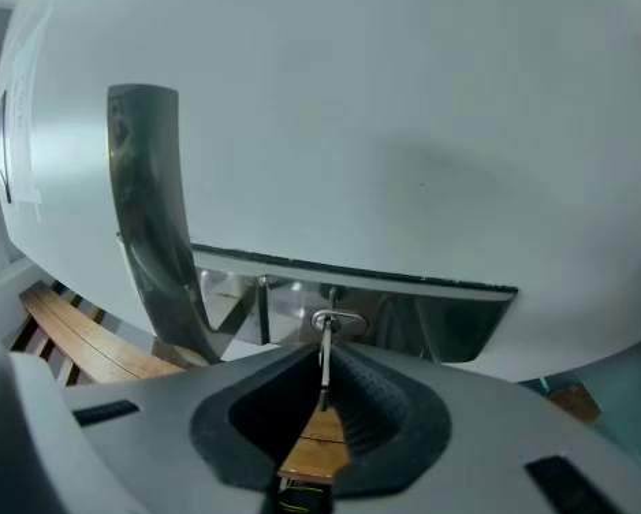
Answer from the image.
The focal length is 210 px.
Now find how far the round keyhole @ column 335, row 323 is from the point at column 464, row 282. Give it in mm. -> Around 91 millimetres, point to point.
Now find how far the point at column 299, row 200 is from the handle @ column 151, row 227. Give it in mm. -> Around 79 millimetres, point to point.
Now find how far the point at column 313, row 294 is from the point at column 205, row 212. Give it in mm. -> Around 89 millimetres, point to point.
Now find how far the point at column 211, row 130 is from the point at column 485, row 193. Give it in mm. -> Around 165 millimetres, point to point.
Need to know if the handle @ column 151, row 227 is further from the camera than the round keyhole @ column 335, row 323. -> No.
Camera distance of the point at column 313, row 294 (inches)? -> Somewhere near 5.4 inches.
